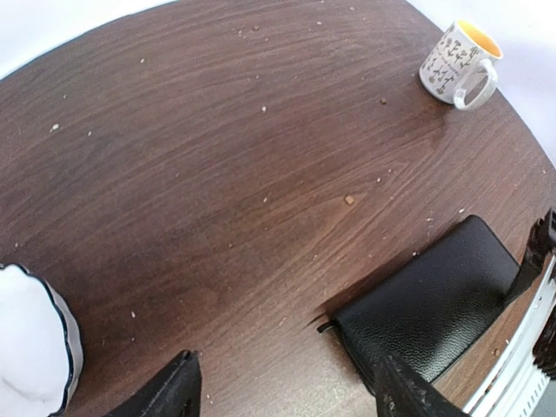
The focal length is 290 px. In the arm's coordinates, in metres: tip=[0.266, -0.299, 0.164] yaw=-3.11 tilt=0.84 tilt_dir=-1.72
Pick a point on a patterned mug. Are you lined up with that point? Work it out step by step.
Patterned mug: at (464, 56)
Spot straight below the gripper: (252, 347)
Offset right in the picture ~ 0.256 m
Offset up in the picture ~ 0.335 m
Picture right, in the arm's axes = (cos(yaw), sin(yaw)) = (cos(-3.11), sin(-3.11)) = (-1.000, -0.032)
Picture up, in the arm's axes = (-sin(yaw), cos(yaw)) = (0.032, -1.000)
Move = offset right * picture right + offset up * picture up = 0.256 * (-1.000, -0.032) + 0.335 * (0.032, -1.000) = (-0.245, -0.343) m
Target = tip + move = (0.266, -0.299) + (-0.245, -0.343) = (0.021, -0.642) m
Distance to move = sqrt((-0.245)**2 + (-0.343)**2) = 0.422 m
Lined up (within 0.02 m)? 0.422 >= 0.02, so no
